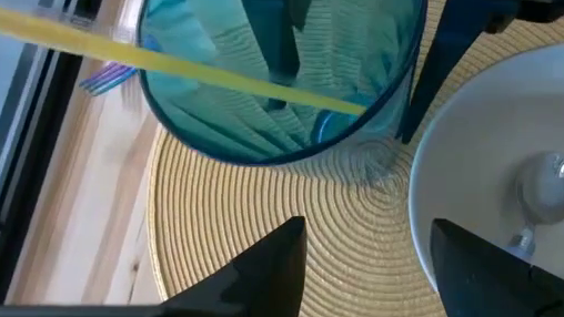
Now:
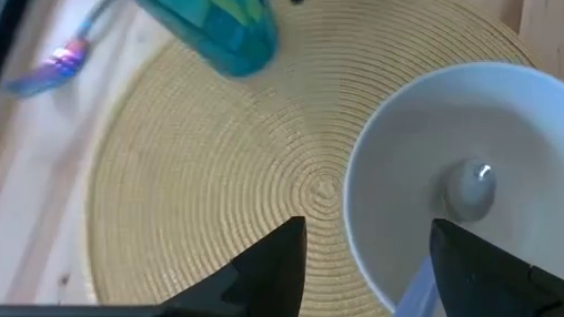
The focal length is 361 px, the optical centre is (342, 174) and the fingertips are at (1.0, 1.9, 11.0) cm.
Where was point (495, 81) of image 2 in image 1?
out of view
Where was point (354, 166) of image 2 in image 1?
[419, 165]
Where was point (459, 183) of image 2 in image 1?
[535, 181]
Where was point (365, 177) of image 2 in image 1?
[430, 178]
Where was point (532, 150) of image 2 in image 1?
out of view
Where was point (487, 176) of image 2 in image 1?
out of view
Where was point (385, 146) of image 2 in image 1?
[452, 143]
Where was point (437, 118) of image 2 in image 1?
[511, 110]
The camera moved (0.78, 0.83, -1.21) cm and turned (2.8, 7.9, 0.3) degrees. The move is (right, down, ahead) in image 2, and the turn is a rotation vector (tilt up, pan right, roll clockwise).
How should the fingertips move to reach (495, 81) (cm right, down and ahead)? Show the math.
In image 1: out of view, so can't triangulate
Depth ≈ 20.9 cm
Right of the camera ≈ 9.0 cm
Down from the camera ≈ -5.5 cm
From the fingertips = (right, down, depth) − fingertips = (9.0, -5.5, 20.9) − (1.0, 1.9, 11.0) = (8.0, -7.4, 9.9) cm
Between the fingers? no
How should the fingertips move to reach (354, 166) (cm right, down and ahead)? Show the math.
In image 1: (419, 165)
Lens distortion: small
Without the rotation = (419, 165) rotated by (-2.8, -7.9, -0.3) degrees = (368, 182)
Parallax in y = 182 − 166 = 16 px
Pixels from centre = 182 − 174 = 8 px
Depth = (focal length × move down − pixels from centre × move ahead) / parallax = (361 × 0.83 − 8 × (-1.21)) / 16 = (299.63 − (-9.68)) / 16 = 309.31 / 16 = 19.3 cm
Right of the camera = (x − centre x) × depth / focal length = (354 − 342) × 19.3 / 361 = 0.6 cm
Down from the camera = (y − centre y) × depth / focal length = (166 − 174) × 19.3 / 361 = -0.4 cm
From the fingertips = (right, down, depth) − fingertips = (0.6, -0.4, 19.3) − (1.0, 1.9, 11.0) = (-0.4, -2.3, 8.3) cm
Between the fingers? no
